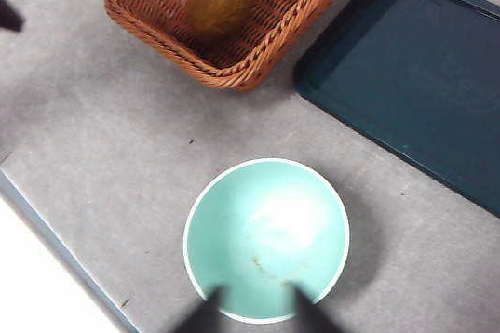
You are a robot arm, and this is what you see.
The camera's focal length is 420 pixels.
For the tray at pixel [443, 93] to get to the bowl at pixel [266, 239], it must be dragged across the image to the left.
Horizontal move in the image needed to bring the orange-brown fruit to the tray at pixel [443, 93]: right.
